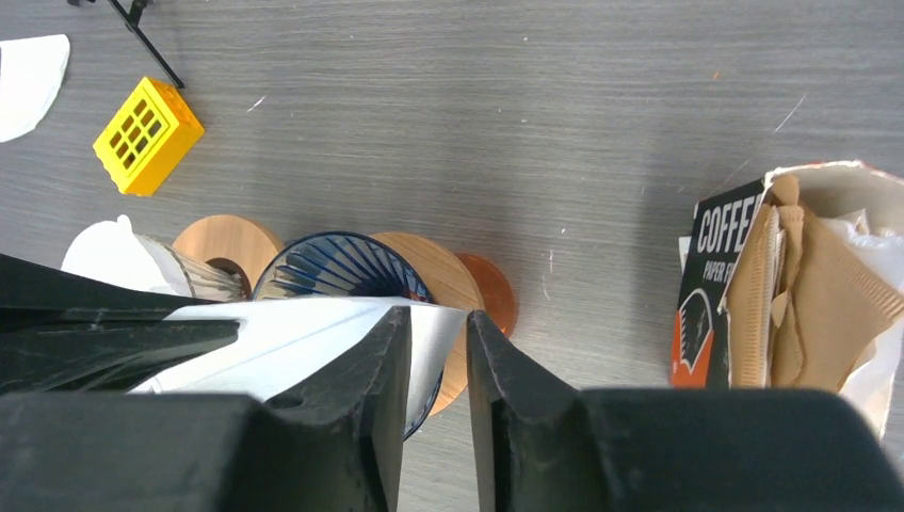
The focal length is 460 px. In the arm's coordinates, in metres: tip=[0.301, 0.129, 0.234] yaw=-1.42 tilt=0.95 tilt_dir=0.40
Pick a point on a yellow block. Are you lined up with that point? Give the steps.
Yellow block: at (145, 141)
Spot straight below the gripper: (532, 294)
Offset right in the image ≈ -0.364 m
Offset up in the image ≈ 0.143 m
Image right, in the arm's axes = (cos(yaw), sin(yaw)) = (cos(-1.42), sin(-1.42)) = (0.150, -0.989)
Image up, in the arm's axes = (-sin(yaw), cos(yaw)) = (0.989, 0.150)
Move = offset right × image right + offset up × image up = -0.364 × (0.150, -0.989) + 0.143 × (0.989, 0.150) = (0.087, 0.381) m
Goal = tip + move = (0.301, 0.129) + (0.087, 0.381) = (0.388, 0.510) m
Distance to move = √(0.087² + 0.381²) = 0.391 m
Lined up (within 0.02 m)? 0.391 ≥ 0.02, so no
